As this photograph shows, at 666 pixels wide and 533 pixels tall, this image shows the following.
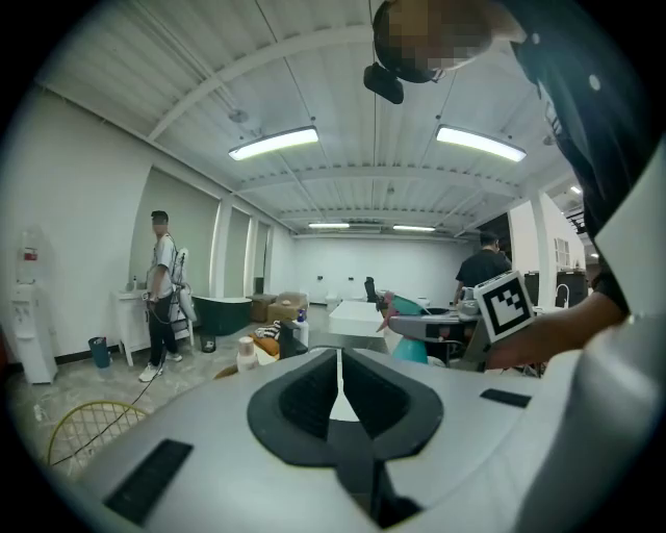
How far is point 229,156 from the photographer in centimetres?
189.3

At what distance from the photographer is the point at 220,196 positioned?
8.311 ft

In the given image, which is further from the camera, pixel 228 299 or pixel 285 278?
pixel 285 278

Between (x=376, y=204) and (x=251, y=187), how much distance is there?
276.0cm

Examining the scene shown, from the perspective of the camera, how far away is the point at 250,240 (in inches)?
141.05

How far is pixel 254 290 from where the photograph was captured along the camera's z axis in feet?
12.78

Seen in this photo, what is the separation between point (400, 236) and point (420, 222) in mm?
758

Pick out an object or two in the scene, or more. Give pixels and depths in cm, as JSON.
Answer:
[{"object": "spray bottle", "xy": [410, 350], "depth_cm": 19.5}]

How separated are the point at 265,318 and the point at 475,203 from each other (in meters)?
5.14

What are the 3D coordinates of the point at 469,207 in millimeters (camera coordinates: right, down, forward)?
(3171, -1404, 2869)

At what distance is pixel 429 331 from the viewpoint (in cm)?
17.9

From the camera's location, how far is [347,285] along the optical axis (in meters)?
4.97

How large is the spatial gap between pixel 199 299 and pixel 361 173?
3209mm

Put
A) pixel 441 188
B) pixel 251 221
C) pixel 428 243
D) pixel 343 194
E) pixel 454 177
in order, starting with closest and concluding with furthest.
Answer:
pixel 454 177 < pixel 441 188 < pixel 343 194 < pixel 251 221 < pixel 428 243

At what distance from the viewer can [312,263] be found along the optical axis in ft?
17.03

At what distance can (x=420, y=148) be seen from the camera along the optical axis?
1643mm

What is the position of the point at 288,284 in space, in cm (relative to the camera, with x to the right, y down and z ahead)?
(-155.7, 59.1, 518.1)

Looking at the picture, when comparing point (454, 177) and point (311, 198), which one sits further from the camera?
point (311, 198)
